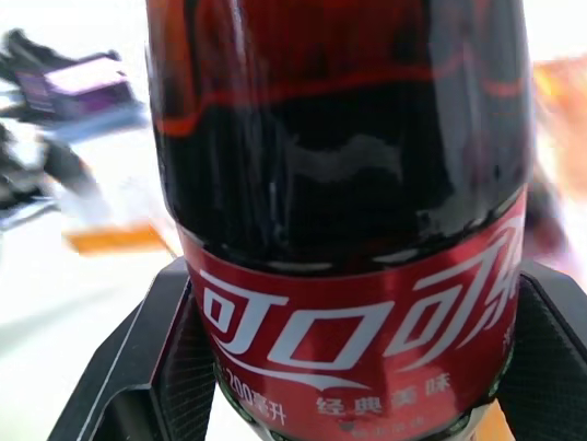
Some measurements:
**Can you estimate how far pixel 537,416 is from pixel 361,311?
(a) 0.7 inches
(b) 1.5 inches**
b

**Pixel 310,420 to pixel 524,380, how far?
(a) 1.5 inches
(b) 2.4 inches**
a

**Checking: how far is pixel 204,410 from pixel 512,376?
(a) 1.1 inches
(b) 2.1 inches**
b

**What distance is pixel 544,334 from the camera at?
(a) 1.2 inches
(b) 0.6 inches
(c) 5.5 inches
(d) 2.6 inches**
d

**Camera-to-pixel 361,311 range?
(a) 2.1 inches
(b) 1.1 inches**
a

